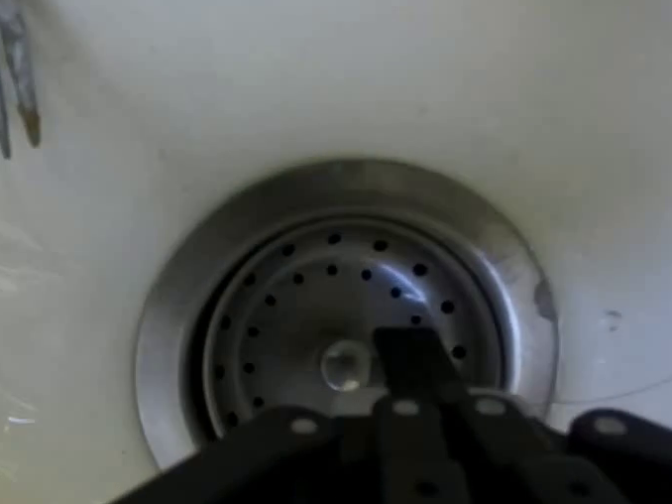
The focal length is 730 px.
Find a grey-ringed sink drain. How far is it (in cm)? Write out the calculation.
Position in the image: (355, 246)
Edge pixels: (138, 330), (540, 271)
Size in the image = √((540 − 138)² + (330 − 271)²) = 406 px
Physical size ≈ 10.3 cm
Distance from the camera = focal length × physical size ÷ size in the image = 730 × 10.3 ÷ 406 = 18.5 cm
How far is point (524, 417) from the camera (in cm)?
12.7
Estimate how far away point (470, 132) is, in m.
0.17
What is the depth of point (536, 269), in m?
0.19
